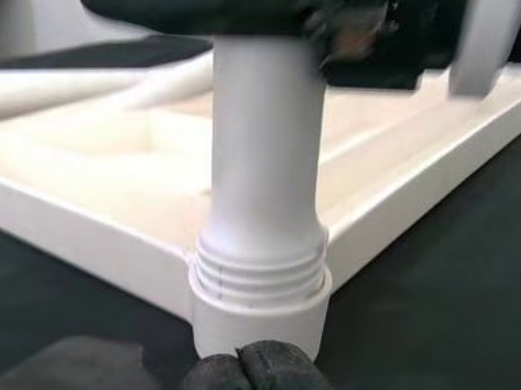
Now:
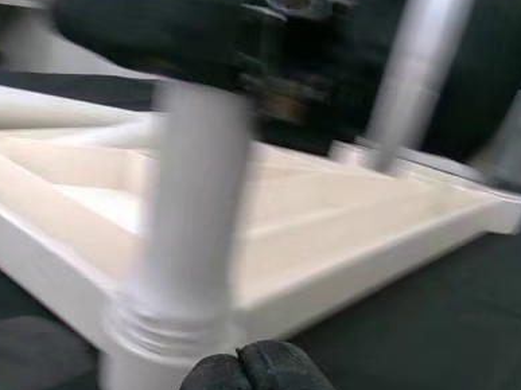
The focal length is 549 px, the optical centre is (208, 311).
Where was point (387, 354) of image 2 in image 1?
[445, 293]
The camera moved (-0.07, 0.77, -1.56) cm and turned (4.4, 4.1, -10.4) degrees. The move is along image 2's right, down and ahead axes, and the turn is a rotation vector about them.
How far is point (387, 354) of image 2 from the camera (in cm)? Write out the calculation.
Match in image 1: (445, 293)
Lens distortion: small
Corrected for the turn = (445, 293) rotated by (-4.4, -4.1, 10.4) degrees = (396, 373)
Disparity in y = 373 − 354 = 19 px
Pixels from centre = 373 − 311 = 62 px
Depth = (focal length × move down − pixels from centre × move ahead) ÷ disparity = (549 × 0.77 − 62 × (-1.56)) ÷ 19 = (422.73 − (-96.72)) ÷ 19 = 519.45 ÷ 19 = 27.3 cm
